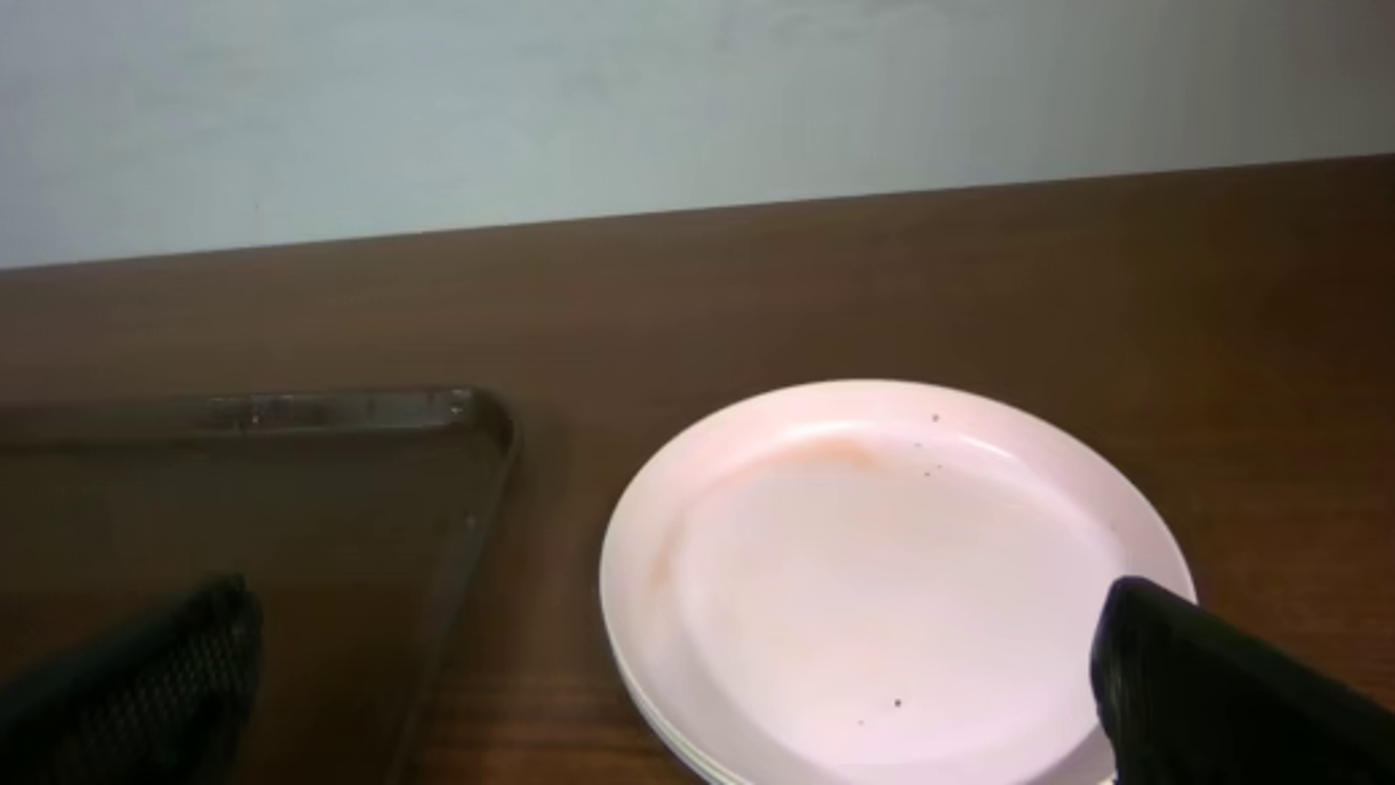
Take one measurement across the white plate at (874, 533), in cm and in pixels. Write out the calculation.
Real span ≈ 18.9 cm
Edge pixels: (600, 583), (1189, 583)
Span in pixels = 1189 − 600 = 589 px
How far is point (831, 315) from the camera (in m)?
0.48
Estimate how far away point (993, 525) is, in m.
0.32
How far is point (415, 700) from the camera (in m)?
0.29
